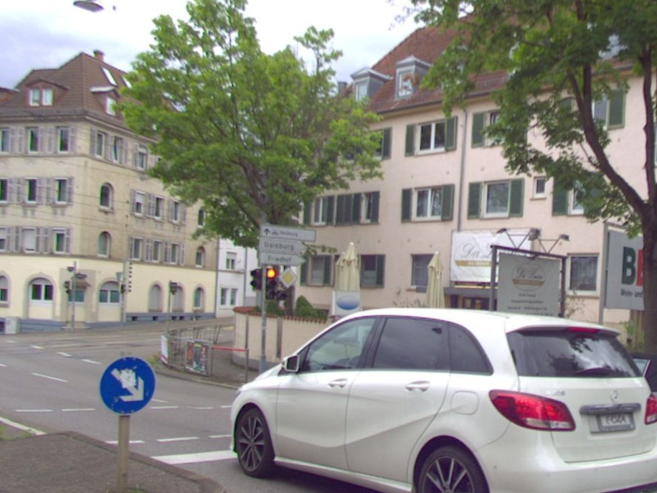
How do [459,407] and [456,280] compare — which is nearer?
[459,407]

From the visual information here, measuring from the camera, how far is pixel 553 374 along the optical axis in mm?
4319

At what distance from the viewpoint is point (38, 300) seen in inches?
1927

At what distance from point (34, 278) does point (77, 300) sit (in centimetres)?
300

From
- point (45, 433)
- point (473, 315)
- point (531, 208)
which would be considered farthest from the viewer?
point (473, 315)

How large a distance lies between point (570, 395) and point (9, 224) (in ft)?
167

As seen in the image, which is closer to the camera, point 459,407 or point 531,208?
point 459,407

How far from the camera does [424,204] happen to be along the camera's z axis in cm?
3229

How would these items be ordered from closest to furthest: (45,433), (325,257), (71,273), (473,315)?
(45,433)
(473,315)
(325,257)
(71,273)

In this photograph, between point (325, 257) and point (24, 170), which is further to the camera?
point (24, 170)

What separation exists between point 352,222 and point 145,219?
2309cm

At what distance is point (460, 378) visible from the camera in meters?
4.80

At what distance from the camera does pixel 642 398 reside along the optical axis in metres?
4.60

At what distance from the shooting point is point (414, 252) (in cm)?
3166

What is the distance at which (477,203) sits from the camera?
1149 inches

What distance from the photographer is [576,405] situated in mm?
4236

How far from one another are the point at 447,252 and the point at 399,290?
326 centimetres

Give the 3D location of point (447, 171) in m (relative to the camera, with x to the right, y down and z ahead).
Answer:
(5.15, -3.11, 30.60)

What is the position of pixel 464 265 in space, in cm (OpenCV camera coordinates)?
(561, 72, 2900)

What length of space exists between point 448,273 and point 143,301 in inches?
1160

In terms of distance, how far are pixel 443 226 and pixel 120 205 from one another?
2798 centimetres

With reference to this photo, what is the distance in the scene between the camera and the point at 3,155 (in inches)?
2026

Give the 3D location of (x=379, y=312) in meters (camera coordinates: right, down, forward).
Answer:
(2.38, 2.95, 33.04)
